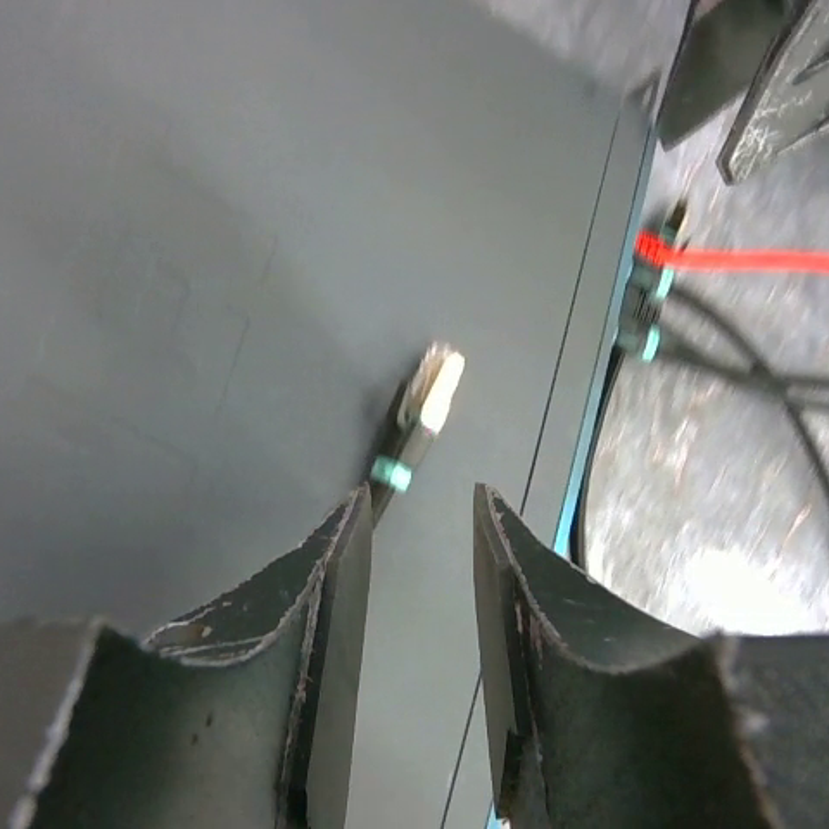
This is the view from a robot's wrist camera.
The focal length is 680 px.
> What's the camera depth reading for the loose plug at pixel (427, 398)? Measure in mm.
Measured from the camera, the loose plug at pixel (427, 398) is 208 millimeters away.
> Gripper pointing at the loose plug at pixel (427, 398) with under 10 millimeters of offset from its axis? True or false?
false
